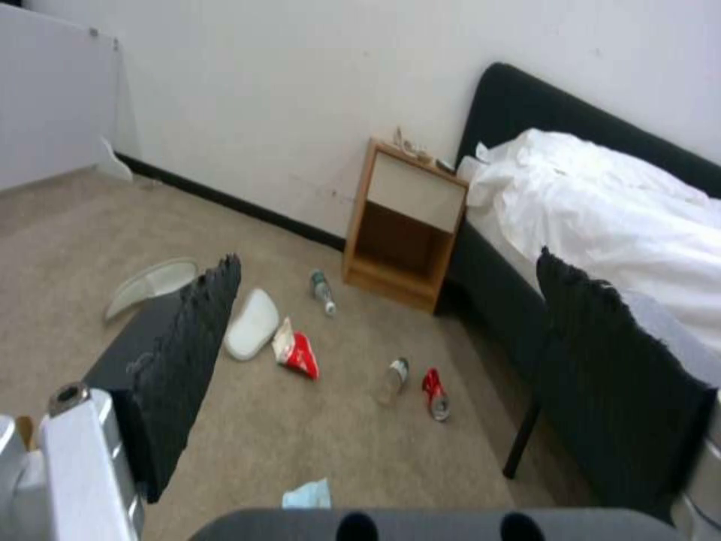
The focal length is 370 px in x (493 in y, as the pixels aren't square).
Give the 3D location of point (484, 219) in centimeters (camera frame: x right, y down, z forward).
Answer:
(43.4, -14.0, 128.5)

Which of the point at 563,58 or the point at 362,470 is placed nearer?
the point at 362,470

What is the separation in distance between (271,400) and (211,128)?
115.8 centimetres

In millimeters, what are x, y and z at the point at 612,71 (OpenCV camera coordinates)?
(1126, -679, 1622)

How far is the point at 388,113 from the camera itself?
1.641 metres

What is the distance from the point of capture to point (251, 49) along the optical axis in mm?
1553

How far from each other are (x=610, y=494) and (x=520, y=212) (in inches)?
22.35

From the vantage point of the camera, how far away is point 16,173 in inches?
44.30

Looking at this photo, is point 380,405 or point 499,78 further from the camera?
point 499,78

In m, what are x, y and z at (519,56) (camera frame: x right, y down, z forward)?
(0.693, -0.715, 1.593)

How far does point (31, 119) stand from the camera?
1145 millimetres

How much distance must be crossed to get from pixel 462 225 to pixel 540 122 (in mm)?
546

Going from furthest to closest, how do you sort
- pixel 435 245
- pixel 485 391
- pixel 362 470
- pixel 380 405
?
pixel 435 245 > pixel 485 391 > pixel 380 405 > pixel 362 470

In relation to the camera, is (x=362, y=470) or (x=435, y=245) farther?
(x=435, y=245)

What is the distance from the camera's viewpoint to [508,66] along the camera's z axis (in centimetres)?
157.0

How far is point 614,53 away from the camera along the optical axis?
160.0cm

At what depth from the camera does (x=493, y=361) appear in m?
1.364

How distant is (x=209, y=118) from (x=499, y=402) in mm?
1464

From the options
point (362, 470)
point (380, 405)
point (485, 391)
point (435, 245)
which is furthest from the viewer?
point (435, 245)

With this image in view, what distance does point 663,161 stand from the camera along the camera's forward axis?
169.0 cm

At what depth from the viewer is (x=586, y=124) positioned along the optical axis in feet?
5.315

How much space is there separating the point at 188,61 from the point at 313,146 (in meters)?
0.595

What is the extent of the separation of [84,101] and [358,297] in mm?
1185
